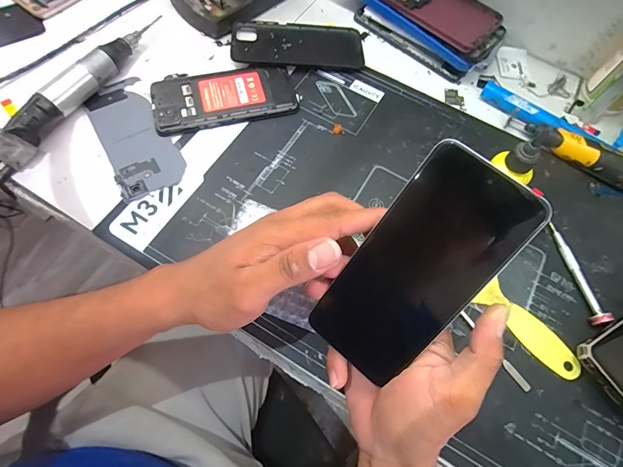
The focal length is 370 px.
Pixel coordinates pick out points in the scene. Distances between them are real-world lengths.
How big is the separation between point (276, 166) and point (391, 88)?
17.8cm

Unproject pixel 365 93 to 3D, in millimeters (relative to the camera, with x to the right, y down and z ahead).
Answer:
(65, -166, 443)

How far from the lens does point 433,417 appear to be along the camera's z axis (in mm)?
224

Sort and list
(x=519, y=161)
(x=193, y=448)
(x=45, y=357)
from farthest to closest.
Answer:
(x=193, y=448)
(x=519, y=161)
(x=45, y=357)

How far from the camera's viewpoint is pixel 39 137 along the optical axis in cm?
37.4

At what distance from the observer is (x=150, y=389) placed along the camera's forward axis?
17.36 inches

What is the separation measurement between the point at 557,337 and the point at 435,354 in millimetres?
163

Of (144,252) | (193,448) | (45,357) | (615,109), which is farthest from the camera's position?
(615,109)

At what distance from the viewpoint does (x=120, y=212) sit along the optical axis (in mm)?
358

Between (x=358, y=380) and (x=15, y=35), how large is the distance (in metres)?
0.546

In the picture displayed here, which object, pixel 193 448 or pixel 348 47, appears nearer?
pixel 193 448

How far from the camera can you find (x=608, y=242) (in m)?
0.380

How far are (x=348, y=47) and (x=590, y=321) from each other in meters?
0.395

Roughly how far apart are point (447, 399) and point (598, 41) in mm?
475

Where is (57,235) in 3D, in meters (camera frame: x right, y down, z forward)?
(-0.798, 0.006, 1.171)

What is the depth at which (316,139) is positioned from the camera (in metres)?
0.411

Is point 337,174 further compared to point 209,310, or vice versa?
point 337,174

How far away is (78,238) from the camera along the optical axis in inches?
46.17

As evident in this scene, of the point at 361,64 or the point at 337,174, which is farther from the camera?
the point at 361,64

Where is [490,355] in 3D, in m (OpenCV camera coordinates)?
(0.106, 0.073, 0.222)

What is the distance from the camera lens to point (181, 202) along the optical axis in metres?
0.369

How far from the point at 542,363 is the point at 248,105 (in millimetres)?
383

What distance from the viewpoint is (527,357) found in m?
0.328
